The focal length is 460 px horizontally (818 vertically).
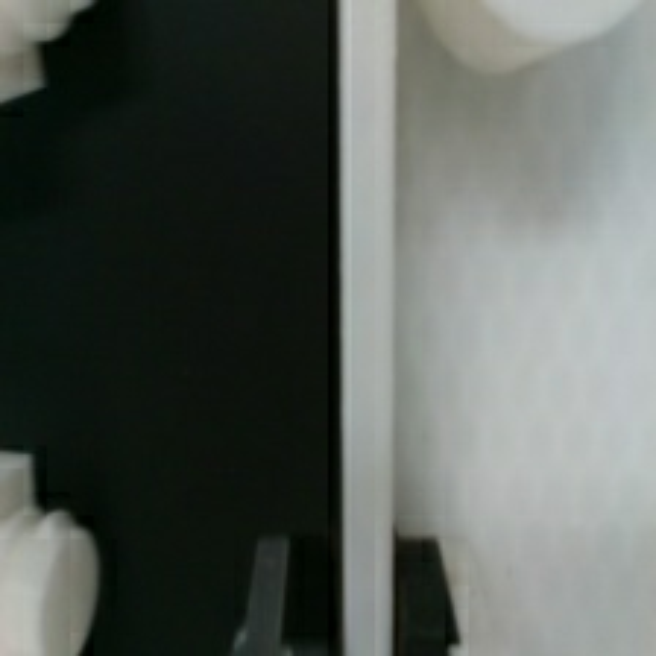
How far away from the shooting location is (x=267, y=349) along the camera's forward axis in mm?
120

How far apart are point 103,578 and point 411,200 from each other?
111 mm

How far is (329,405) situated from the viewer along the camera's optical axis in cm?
11.8

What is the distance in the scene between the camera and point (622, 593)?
0.366 ft

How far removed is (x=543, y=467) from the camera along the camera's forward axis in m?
0.112

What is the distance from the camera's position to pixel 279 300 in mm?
118

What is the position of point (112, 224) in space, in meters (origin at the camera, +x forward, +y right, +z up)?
(0.125, -0.059, 0.015)

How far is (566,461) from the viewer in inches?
4.37

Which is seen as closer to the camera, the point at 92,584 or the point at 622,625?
the point at 622,625

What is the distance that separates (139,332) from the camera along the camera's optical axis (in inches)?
5.03

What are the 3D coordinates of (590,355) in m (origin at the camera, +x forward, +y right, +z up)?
(0.107, 0.059, -0.004)

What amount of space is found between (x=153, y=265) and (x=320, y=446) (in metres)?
0.052

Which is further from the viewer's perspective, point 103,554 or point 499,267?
point 103,554

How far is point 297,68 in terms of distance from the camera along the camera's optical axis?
11.0cm

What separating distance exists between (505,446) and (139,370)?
0.321ft

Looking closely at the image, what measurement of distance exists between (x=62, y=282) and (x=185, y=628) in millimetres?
66

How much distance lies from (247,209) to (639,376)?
94 millimetres

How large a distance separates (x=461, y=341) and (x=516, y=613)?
0.139 ft

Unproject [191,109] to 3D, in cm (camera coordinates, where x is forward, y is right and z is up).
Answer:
(11.7, -3.5, 3.0)

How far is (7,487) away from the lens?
5.25 inches
